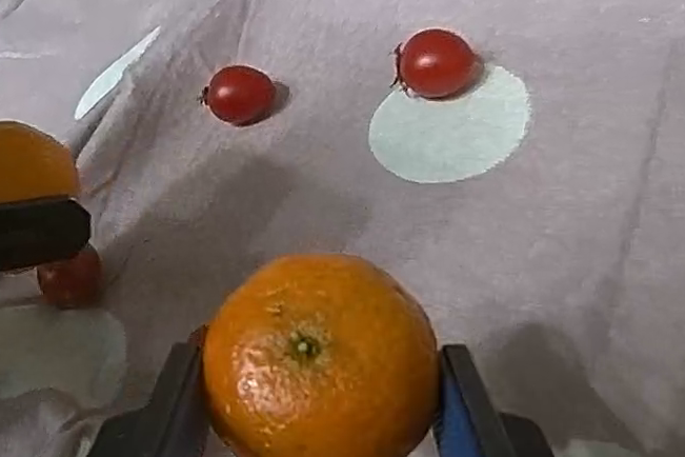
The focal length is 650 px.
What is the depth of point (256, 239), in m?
0.255
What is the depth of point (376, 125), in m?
0.277
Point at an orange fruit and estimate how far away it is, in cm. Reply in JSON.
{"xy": [320, 359], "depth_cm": 9.9}
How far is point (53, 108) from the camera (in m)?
0.366
